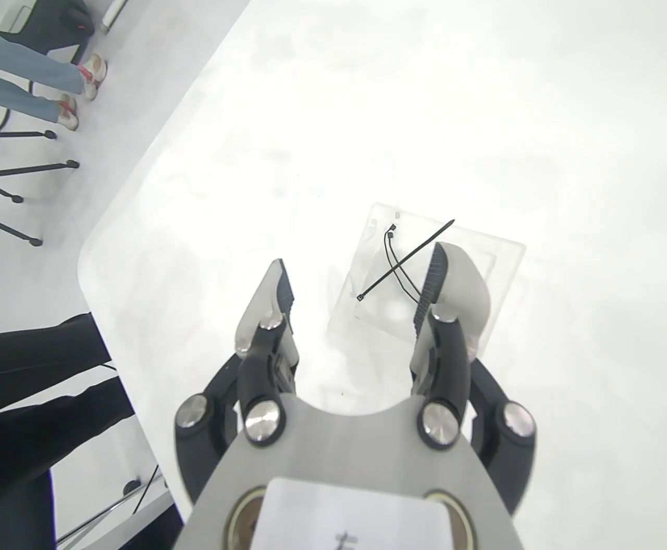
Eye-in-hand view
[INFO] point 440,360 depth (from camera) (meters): 0.072
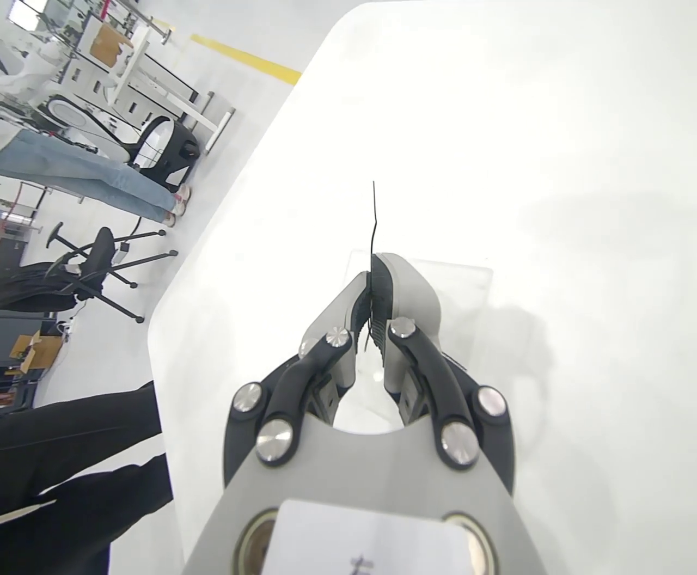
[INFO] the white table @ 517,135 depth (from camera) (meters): 0.176
